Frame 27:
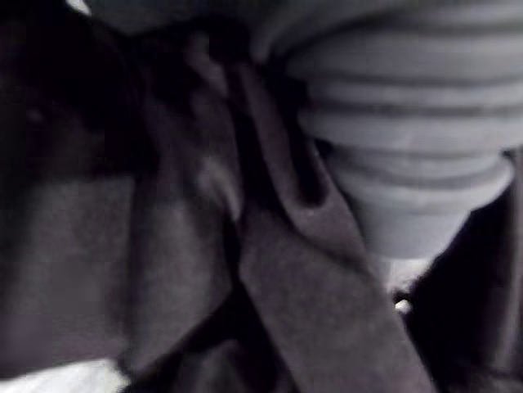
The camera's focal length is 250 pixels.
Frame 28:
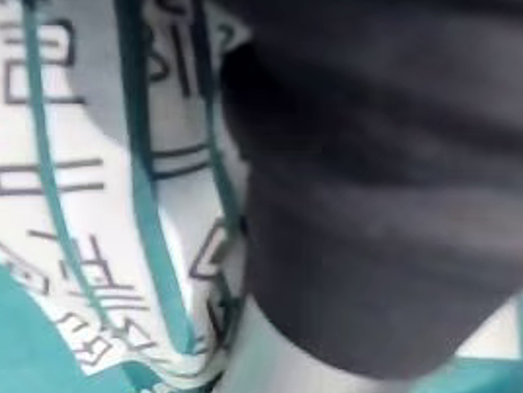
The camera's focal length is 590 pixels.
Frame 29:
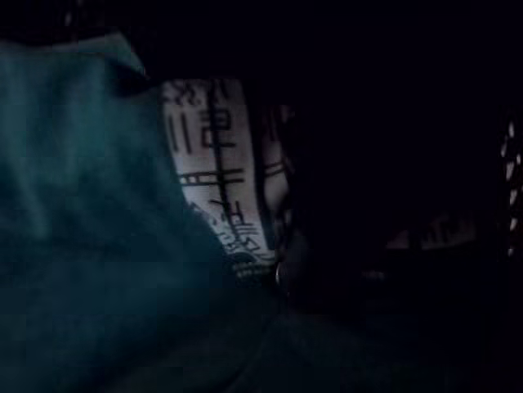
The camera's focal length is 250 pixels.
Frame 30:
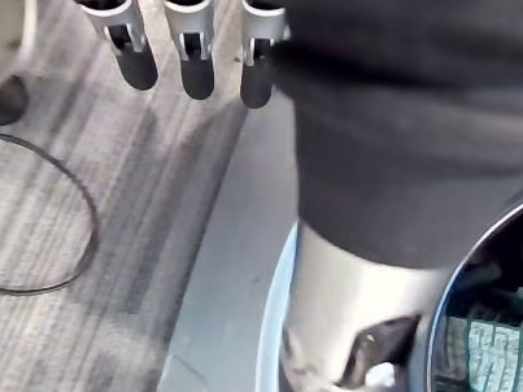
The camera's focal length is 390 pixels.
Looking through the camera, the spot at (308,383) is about 140 millimeters away.
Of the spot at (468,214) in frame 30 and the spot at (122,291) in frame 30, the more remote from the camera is the spot at (122,291) in frame 30.
